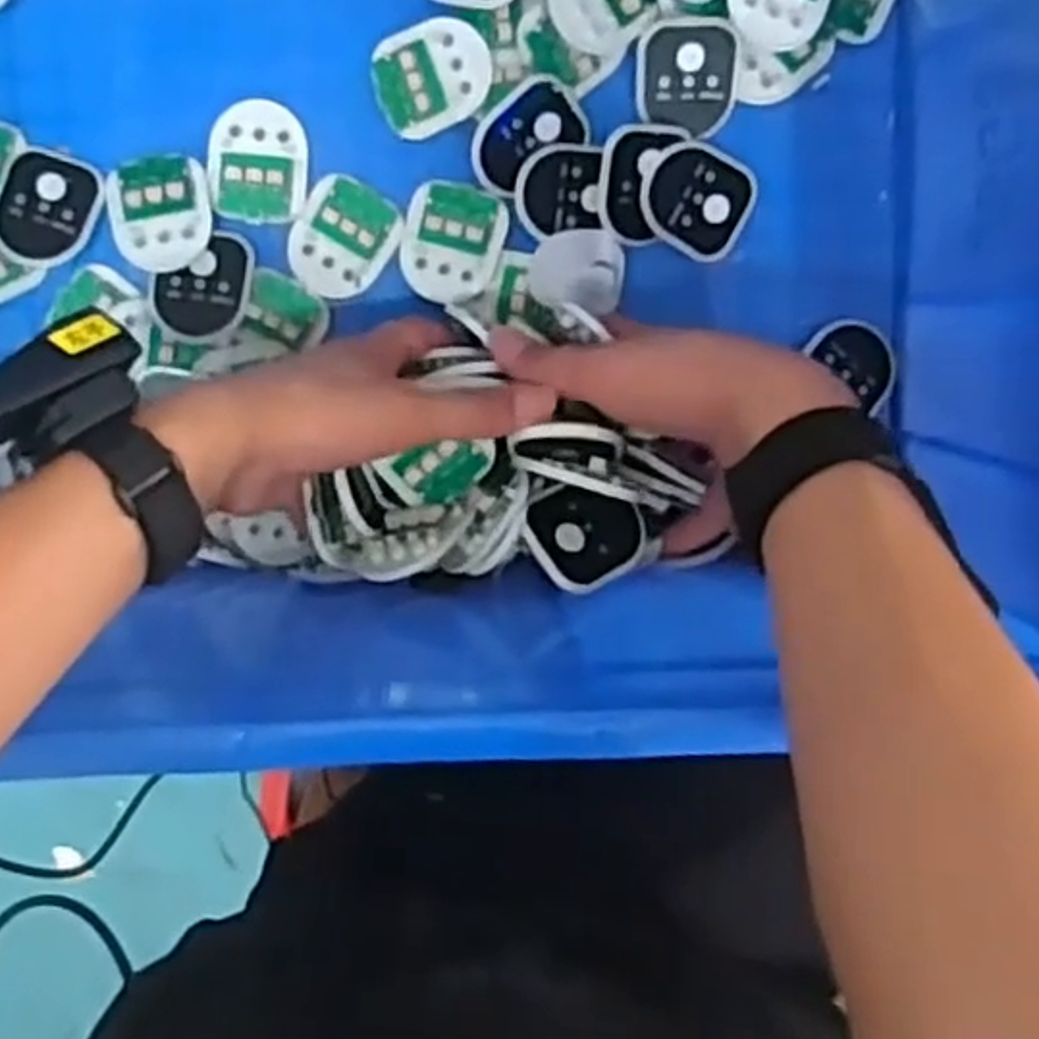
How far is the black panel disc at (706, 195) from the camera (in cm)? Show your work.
Endpoints: (647, 170), (745, 227)
Actual size ≈ 5.5 cm
Size in pixels = sqrt((745 - 647)^2 + (227 - 170)^2) = 113 px
Focal length ≈ 1190 px
Depth = focal length * actual size / size in pixels = 1190 * 5.5 / 113 = 57.9 cm
